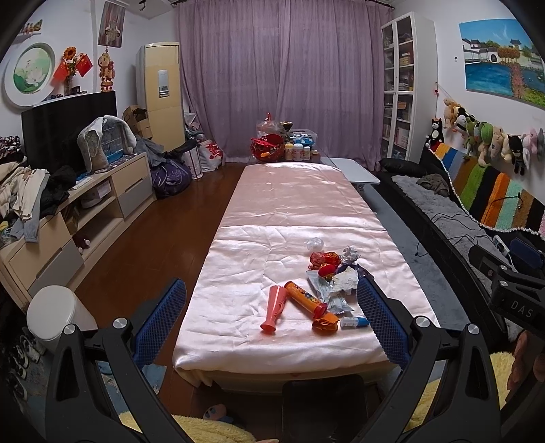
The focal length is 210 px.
- measured depth of pixel (298, 258): 1.7 ft.
- pixel (279, 221) depth (from camera): 2.2 ft.
- 3D dist pixel (279, 221) to pixel (298, 258): 0.6 ft.
- camera proximity pixel (214, 124) vs pixel (120, 155): Pixel (120, 155).
- pixel (450, 200) camera distance: 3.9 ft.
- true distance pixel (450, 200) to pixel (284, 135): 4.5 ft.
